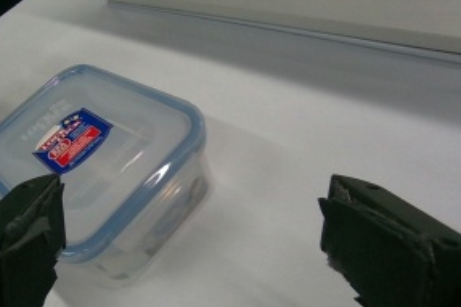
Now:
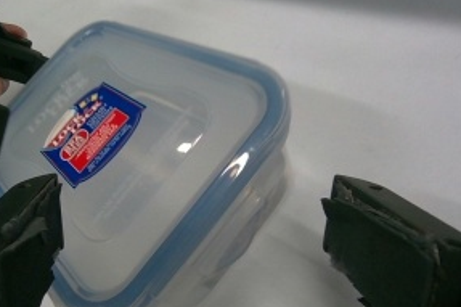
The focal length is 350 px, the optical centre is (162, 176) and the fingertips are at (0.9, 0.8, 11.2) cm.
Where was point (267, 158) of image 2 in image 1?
[186, 161]
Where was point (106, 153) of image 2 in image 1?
[83, 154]
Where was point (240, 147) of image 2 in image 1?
[169, 156]
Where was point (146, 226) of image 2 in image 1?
[107, 201]
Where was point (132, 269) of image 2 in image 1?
[95, 226]
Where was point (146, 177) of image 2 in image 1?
[110, 171]
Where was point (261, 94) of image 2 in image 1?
[188, 121]
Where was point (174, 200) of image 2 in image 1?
[124, 187]
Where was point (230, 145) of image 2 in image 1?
[164, 154]
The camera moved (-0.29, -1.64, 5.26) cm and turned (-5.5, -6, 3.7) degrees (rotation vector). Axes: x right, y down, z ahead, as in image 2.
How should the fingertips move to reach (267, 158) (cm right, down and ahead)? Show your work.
In image 1: (186, 161)
Lens distortion: small
Corrected for the turn = (186, 161) rotated by (5.5, 6, -3.7) degrees = (221, 124)
Parallax in x = 221 − 267 = -46 px
Pixels from centre = 221 − 162 = 59 px
Depth = (focal length × move right − pixels from centre × move ahead) / parallax = (350 × (-0.29) − 59 × 5.26) / (-46) = (-101.5 − 310.34) / (-46) = -411.84 / (-46) = 9.0 cm
Right of the camera = (x − centre x) × depth / focal length = (267 − 162) × 9.0 / 350 = 2.7 cm
Down from the camera = (y − centre y) × depth / focal length = (158 − 176) × 9.0 / 350 = -0.5 cm
From the fingertips = (right, down, depth) − fingertips = (2.7, -0.5, 9.0) − (0.9, 0.8, 11.2) = (1.8, -1.3, -2.2) cm
Between the fingers? no
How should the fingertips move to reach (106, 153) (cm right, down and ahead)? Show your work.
In image 1: (83, 154)
Lens distortion: small
Corrected for the turn = (83, 154) rotated by (5.5, 6, -3.7) degrees = (118, 125)
Parallax in y = 125 − 153 = -28 px
Pixels from centre = 125 − 176 = -51 px
Depth = (focal length × move down − pixels from centre × move ahead) / parallax = (350 × (-1.64) − (-51) × 5.26) / (-28) = (-574 − (-268.26)) / (-28) = -305.74 / (-28) = 10.9 cm
Right of the camera = (x − centre x) × depth / focal length = (106 − 162) × 10.9 / 350 = -1.7 cm
Down from the camera = (y − centre y) × depth / focal length = (153 − 176) × 10.9 / 350 = -0.7 cm
From the fingertips = (right, down, depth) − fingertips = (-1.7, -0.7, 10.9) − (0.9, 0.8, 11.2) = (-2.6, -1.5, -0.3) cm
Between the fingers? maybe
